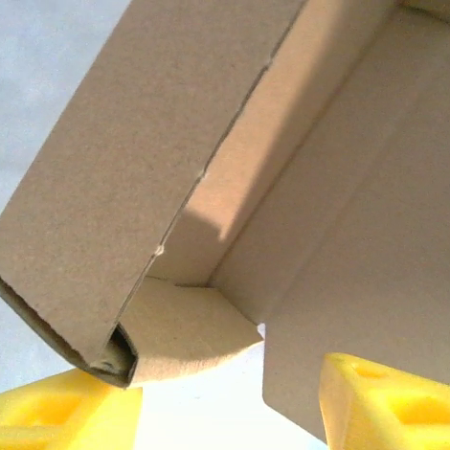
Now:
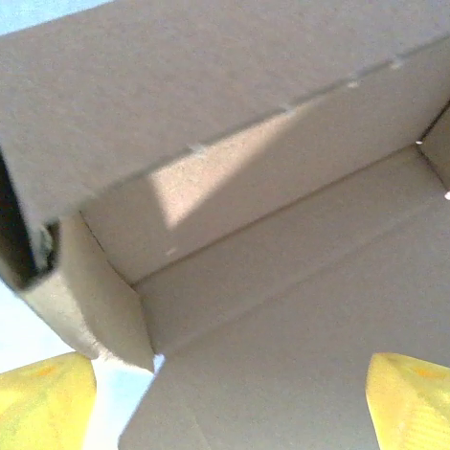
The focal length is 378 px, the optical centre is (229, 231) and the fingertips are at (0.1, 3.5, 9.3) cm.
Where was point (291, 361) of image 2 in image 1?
[374, 271]
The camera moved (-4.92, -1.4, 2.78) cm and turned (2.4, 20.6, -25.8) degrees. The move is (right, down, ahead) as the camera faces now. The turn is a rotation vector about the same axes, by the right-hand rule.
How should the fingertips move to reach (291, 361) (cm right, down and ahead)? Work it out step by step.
In image 1: (374, 271)
Lens distortion: small
Without the rotation = (374, 271) rotated by (-2.4, -20.6, 25.8) degrees = (203, 311)
Disparity in x = 203 - 291 = -88 px
Pixels from centre = 203 - 229 = -26 px
Depth = (focal length · move right - pixels from centre · move ahead) / disparity = (378 · (-4.92) - (-26) · 2.78) / (-88) = (-1859.76 - (-72.28)) / (-88) = -1787.48 / (-88) = 20.3 cm
Right of the camera = (x - centre x) · depth / focal length = (291 - 229) · 20.3 / 378 = 3.3 cm
Down from the camera = (y - centre y) · depth / focal length = (361 - 231) · 20.3 / 378 = 7.0 cm
Offset = (right, down, depth) - fingertips = (3.3, 7.0, 20.3) - (0.1, 3.5, 9.3) = (3.2, 3.5, 11.0) cm
Between the fingers? no
